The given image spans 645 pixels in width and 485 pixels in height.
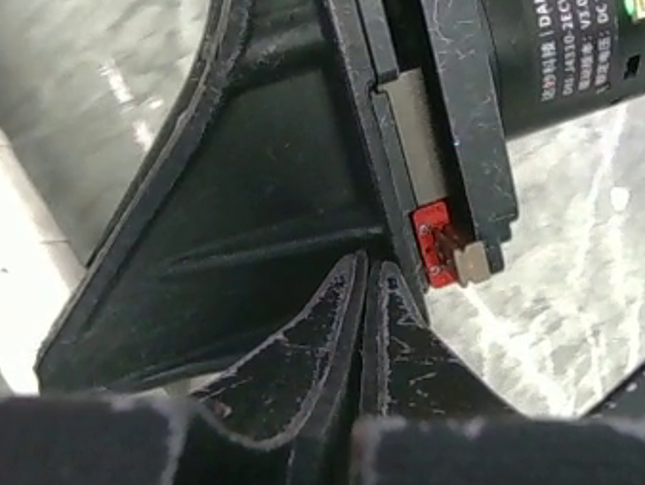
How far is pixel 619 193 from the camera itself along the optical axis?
322 mm

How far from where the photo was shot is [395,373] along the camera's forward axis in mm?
89

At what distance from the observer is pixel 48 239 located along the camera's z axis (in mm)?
170

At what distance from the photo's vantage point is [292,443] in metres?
0.062

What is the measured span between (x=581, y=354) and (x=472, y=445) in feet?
1.000

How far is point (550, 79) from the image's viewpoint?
0.149m

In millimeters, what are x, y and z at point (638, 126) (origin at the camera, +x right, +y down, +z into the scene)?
(144, -52, 325)

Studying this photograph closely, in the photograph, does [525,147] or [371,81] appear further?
[525,147]

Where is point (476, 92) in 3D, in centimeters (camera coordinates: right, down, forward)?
(2.9, -2.8, 13.6)

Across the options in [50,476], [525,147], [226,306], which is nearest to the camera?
[50,476]

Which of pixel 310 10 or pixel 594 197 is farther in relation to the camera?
pixel 594 197

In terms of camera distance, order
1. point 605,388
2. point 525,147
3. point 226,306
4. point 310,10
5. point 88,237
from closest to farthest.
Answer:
point 310,10 → point 226,306 → point 88,237 → point 525,147 → point 605,388

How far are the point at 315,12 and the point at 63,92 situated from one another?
0.131 metres

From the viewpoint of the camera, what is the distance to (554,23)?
0.468ft

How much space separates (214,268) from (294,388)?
0.228 feet

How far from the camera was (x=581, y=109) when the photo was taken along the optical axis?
16.0 cm

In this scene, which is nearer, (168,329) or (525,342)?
(168,329)

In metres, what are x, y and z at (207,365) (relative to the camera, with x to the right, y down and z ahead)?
(-0.023, 0.025, 0.160)

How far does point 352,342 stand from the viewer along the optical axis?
0.101 metres

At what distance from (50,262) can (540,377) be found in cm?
21.1

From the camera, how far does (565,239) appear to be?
1.020 feet

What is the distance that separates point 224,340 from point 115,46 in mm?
124

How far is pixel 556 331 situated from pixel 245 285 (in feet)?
0.644
